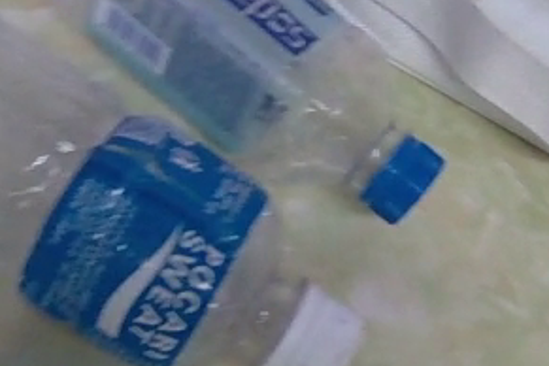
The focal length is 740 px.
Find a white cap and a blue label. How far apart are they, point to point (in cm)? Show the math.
White cap: at (310, 361), depth ≈ 20.8 cm
Blue label: at (136, 248), depth ≈ 18.5 cm
Offset across the image ≈ 5.4 cm
Depth offset = 20.8 - 18.5 = 2.3 cm
Total distance = sqrt(offset across the image^2 + depth offset^2) = sqrt(5.4^2 + 2.3^2) = 5.9 cm
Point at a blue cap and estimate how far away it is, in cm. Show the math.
Position in the image: (414, 165)
Opposite edges: (376, 214), (429, 145)
Span in the image = sqrt((429 - 376)^2 + (214 - 145)^2) = 87 px
Physical span ≈ 3.2 cm
Distance = focal length * physical span / span in the image = 740 * 3.2 / 87 = 27.2 cm
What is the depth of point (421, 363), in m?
0.27
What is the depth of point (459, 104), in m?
0.37
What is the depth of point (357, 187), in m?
0.28
